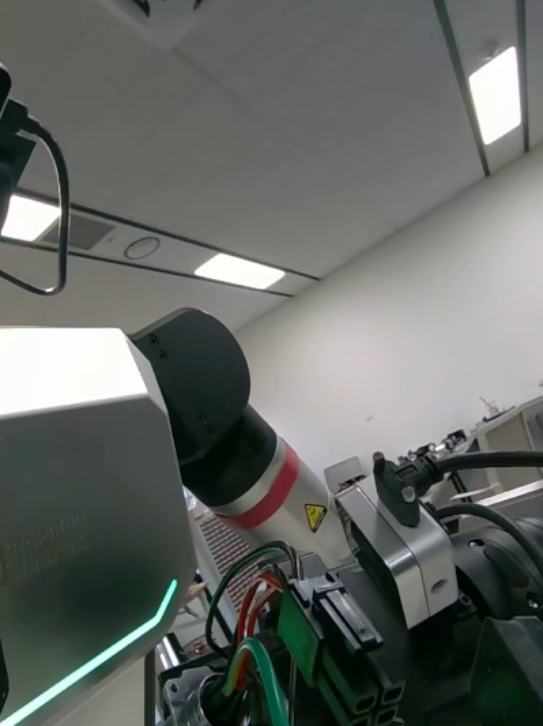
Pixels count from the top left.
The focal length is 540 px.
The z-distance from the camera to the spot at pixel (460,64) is 2940 millimetres.
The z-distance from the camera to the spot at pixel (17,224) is 2537 millimetres.
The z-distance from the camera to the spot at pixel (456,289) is 4607 millimetres.
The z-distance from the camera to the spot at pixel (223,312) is 4957 millimetres.
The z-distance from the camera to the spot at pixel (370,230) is 4616 millimetres.
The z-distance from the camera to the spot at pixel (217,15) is 1921 millimetres.
